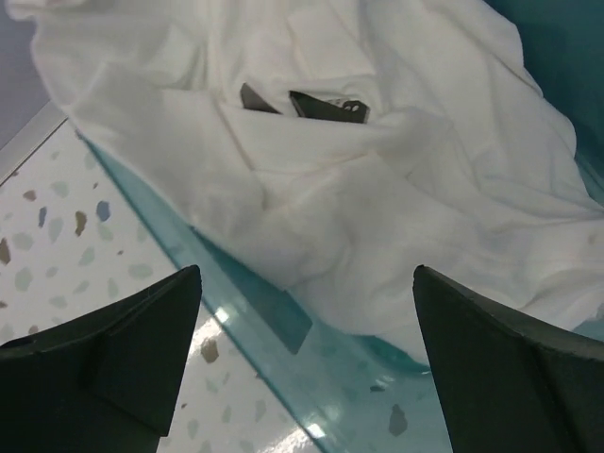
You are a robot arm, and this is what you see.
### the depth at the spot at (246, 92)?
21.0 cm

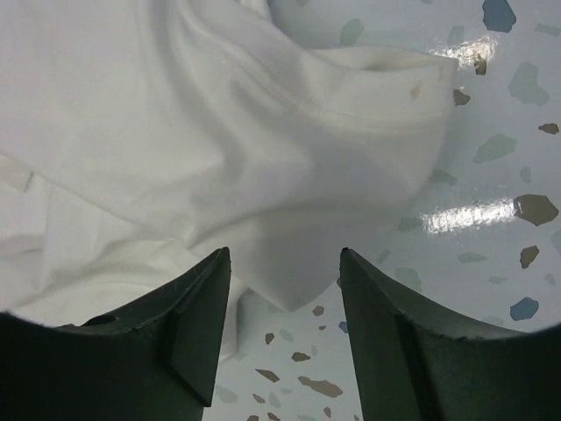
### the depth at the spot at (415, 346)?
6.4 cm

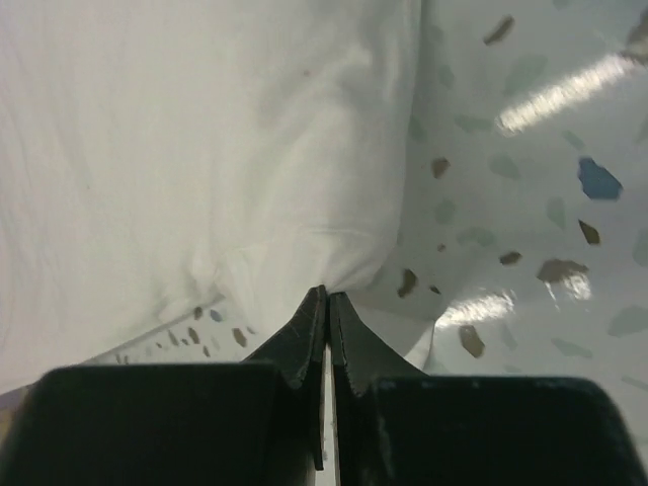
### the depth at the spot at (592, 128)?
16.4 cm

